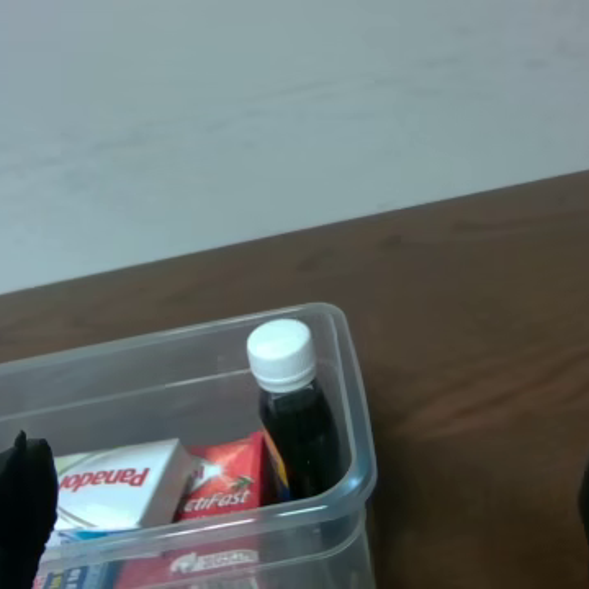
Question: Does reaching the bottle cap located at [280, 349] mean moving the hand left or right? Return JSON.
Answer: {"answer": "left"}

Question: Does reaching the container located at [161, 385] mean moving the hand left or right? Return JSON.
Answer: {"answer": "left"}

Question: Along the approach axis only, how far from the fingertips to the bottle cap located at [280, 349]? Measure in mm. Return JSON.
Answer: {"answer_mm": 117}

Question: I want to know how far the container located at [161, 385] is from the camera. Measure in mm. Return JSON.
Answer: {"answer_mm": 289}

